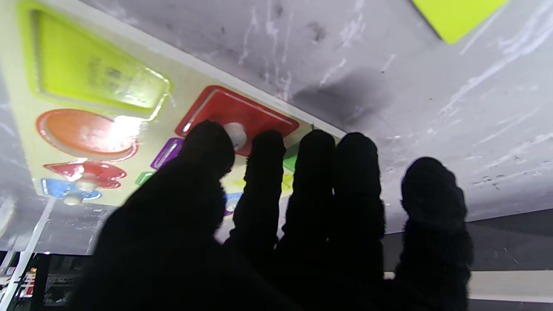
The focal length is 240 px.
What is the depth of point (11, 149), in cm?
14.3
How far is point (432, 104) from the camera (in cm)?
11.7
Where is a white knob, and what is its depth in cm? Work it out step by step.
Location: (233, 128)
Opposite edges: (231, 122), (243, 146)
Span in the image = √((243 − 231)² + (146 − 122)²) = 27 px
Physical span ≈ 1.3 cm
Depth = focal length × physical span ÷ span in the image = 240 × 1.3 ÷ 27 = 11.6 cm
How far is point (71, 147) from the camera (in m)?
0.137
